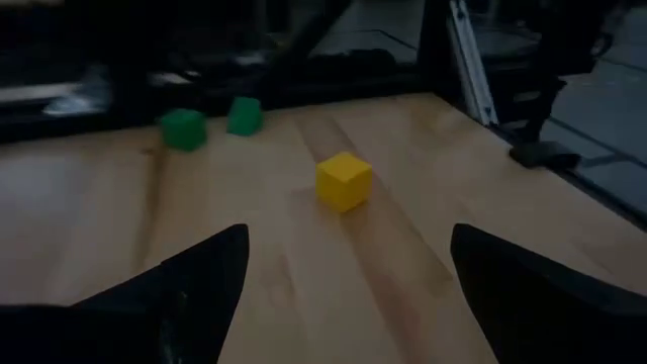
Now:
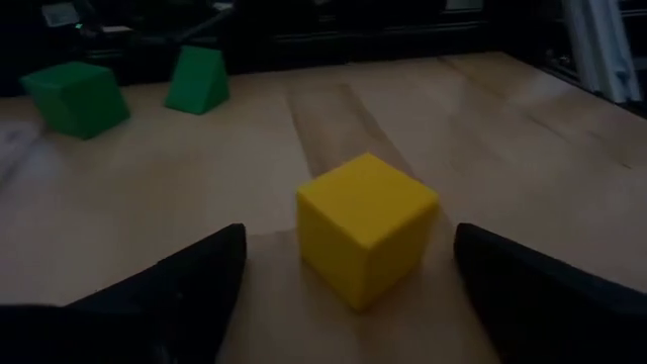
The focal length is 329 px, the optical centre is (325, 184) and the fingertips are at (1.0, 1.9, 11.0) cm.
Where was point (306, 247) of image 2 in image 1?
[319, 190]
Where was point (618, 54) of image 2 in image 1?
[485, 97]
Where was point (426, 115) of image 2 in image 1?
[378, 134]
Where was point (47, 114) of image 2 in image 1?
[166, 137]
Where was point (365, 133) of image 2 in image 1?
[342, 144]
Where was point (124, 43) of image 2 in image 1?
[199, 95]
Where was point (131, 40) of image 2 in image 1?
[201, 92]
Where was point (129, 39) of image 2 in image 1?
[200, 91]
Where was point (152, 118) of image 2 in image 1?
[221, 139]
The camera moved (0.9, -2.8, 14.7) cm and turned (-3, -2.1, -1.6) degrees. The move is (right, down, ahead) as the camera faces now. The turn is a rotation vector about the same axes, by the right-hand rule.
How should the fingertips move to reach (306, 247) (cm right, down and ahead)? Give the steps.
In image 1: (319, 190)
Lens distortion: small
Corrected for the turn = (319, 190) rotated by (3, 2.1, 1.6) degrees = (331, 173)
Disparity in y = 173 - 247 = -74 px
Pixels from centre = 173 - 184 = -11 px
Depth = (focal length × move down - pixels from centre × move ahead) / disparity = (329 × (-2.8) - (-11) × 14.7) / (-74) = (-921.2 - (-161.7)) / (-74) = -759.5 / (-74) = 10.3 cm
Right of the camera = (x - centre x) × depth / focal length = (306 - 325) × 10.3 / 329 = -0.6 cm
Down from the camera = (y - centre y) × depth / focal length = (247 - 184) × 10.3 / 329 = 2.0 cm
Offset = (right, down, depth) - fingertips = (-0.6, 2.0, 10.3) - (1.0, 1.9, 11.0) = (-1.6, 0.1, -0.7) cm
Between the fingers? yes
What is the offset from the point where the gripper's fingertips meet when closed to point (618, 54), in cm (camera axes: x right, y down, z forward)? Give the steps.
In image 1: (485, 97)
Lens distortion: small
Corrected for the turn = (485, 97) rotated by (3, 2.1, 1.6) degrees = (506, 81)
Disparity in x = 506 - 618 = -112 px
Pixels from centre = 506 - 325 = 181 px
Depth = (focal length × move right - pixels from centre × move ahead) / disparity = (329 × 0.9 - 181 × 14.7) / (-112) = (296.1 - 2660.7) / (-112) = -2364.6 / (-112) = 21.1 cm
Right of the camera ≈ 19.0 cm
Down from the camera ≈ -8.5 cm
Offset = (right, down, depth) - fingertips = (19.0, -8.5, 21.1) - (1.0, 1.9, 11.0) = (18.0, -10.4, 10.1) cm
Between the fingers? no
